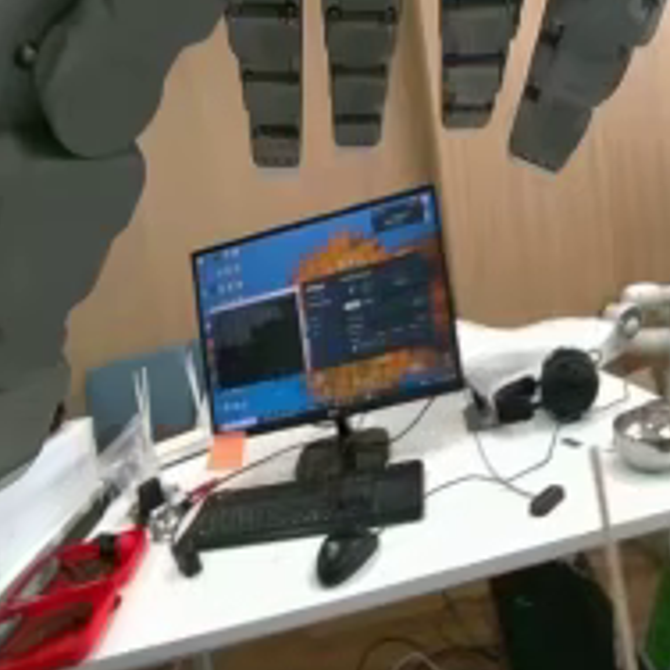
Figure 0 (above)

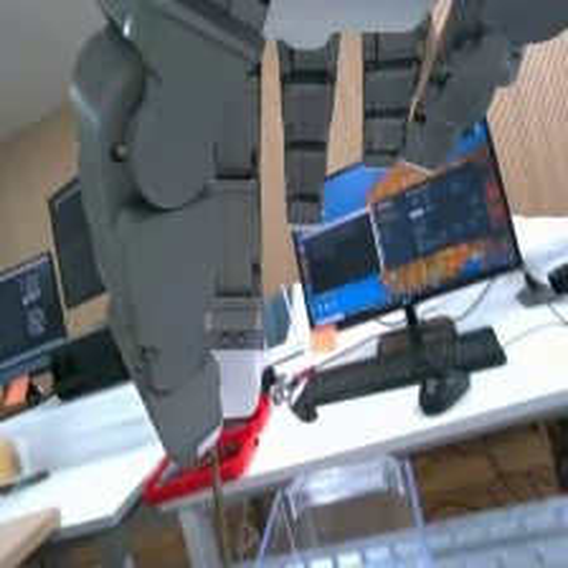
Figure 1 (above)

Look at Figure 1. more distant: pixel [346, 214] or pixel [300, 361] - pixel [300, 361]
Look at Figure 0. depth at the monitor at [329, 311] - 1041 mm
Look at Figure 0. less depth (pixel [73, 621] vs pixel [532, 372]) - pixel [73, 621]
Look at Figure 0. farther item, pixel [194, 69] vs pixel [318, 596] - pixel [194, 69]
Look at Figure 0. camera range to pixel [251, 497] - 976 mm
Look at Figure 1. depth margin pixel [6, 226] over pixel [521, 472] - 1415 mm
